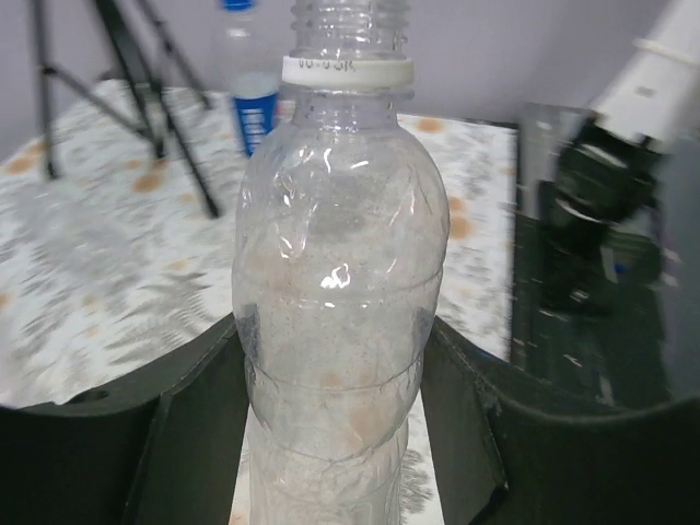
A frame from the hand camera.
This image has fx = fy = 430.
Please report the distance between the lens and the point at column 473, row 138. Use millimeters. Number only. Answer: 625
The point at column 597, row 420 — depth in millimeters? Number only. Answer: 43
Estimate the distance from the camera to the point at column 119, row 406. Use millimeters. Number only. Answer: 67
